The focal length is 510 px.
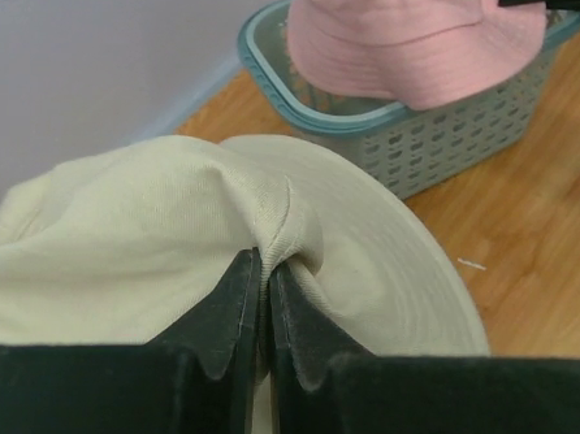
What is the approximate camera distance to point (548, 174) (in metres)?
0.541

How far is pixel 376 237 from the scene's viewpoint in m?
0.156

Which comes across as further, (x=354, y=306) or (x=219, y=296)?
(x=354, y=306)

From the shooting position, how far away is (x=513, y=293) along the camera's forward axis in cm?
48.0

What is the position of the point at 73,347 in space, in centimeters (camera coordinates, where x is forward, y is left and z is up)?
(3.5, 1.5, -0.9)

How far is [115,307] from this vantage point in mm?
156

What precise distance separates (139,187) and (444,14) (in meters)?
0.280

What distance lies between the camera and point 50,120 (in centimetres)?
56.7

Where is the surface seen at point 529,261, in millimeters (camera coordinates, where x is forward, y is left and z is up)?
(493, -228, -43)

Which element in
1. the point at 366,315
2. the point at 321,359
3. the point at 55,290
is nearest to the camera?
the point at 321,359

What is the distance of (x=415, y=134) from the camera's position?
0.452m

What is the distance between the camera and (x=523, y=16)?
15.90 inches

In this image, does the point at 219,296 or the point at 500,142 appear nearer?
the point at 219,296

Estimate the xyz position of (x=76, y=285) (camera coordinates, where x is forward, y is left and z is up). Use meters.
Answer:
(0.157, 0.067, -0.021)

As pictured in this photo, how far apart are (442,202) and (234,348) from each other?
0.497m

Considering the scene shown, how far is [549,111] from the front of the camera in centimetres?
58.7

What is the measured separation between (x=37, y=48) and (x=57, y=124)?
0.303 feet

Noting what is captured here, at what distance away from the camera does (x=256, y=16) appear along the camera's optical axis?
49.4 centimetres

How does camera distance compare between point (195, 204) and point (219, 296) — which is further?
point (195, 204)

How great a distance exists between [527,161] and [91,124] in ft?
1.664

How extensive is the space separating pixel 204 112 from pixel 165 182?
1.836ft

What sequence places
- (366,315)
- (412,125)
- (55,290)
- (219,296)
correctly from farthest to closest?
(412,125) → (55,290) → (366,315) → (219,296)
